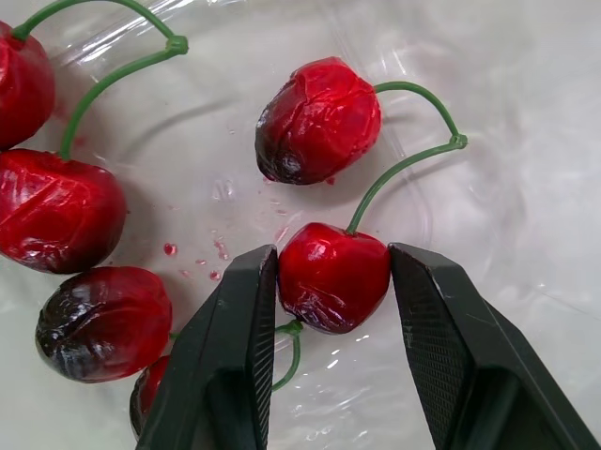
1. Tell me how far into the scene the cherry sits, measured from the camera.
3.6 inches
2. will need to grip the cherry, how wide is it
1.2 inches
